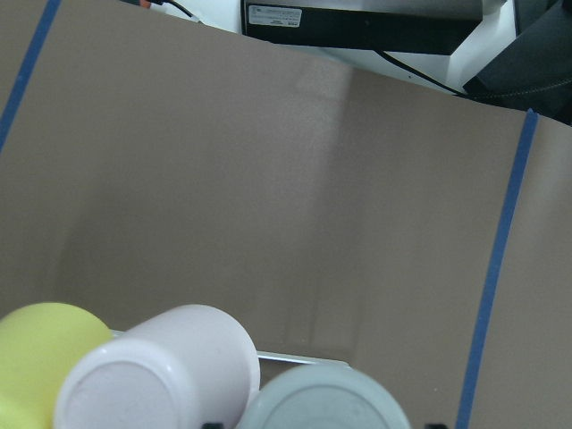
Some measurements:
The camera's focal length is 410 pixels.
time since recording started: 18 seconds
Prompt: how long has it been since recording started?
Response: 18 seconds

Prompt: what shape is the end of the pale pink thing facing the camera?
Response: it's round.

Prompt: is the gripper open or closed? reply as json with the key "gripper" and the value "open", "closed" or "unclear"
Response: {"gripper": "unclear"}

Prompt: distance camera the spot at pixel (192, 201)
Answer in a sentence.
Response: The depth of the spot at pixel (192, 201) is 32.0 cm.

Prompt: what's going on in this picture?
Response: a few pastel cups sit at the bottom of the view over a brownish-grey surface marked with blue strips, with some black equipment at the top.

